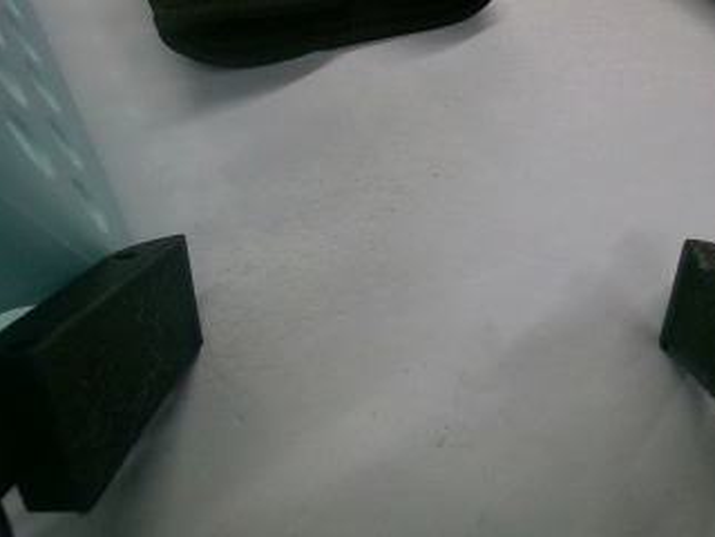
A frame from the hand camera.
**Figure out the depth difference between pixel (633, 32) and the closer pixel (380, 466)
Reply in plain English.**
I'd say 0.040 m.

**Pixel (642, 379) — depth? Reply in plain English.**
Close to 0.090 m.

**what is distance of pixel (240, 27) to the camera
Reply in plain English.**
0.123 m, roughly.

**How far does pixel (258, 513) lie from the point of view of this shot? Reply in plain English.**
The depth is 0.087 m.

**How long would a straight line from pixel (443, 307) to pixel (240, 27) be? Reply in plain English.**
It comes to 0.086 m.

**Looking at this photo, what's the depth of pixel (696, 204)? Reply in plain English.**
Roughly 0.105 m from the viewpoint.

